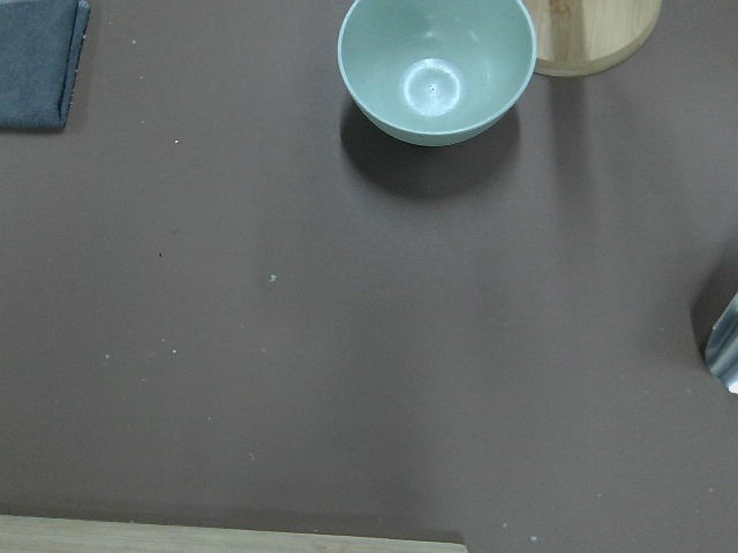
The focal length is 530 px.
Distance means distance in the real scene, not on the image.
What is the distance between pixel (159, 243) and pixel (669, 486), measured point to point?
roughly 15.4 in
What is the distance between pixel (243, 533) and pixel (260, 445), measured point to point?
roughly 2.2 in
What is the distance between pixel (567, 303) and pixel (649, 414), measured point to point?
roughly 3.5 in
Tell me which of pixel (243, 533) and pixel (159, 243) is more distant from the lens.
pixel (159, 243)
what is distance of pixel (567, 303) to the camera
roughly 14.7 in
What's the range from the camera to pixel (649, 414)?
roughly 13.9 in
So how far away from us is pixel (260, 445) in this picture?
roughly 14.4 in
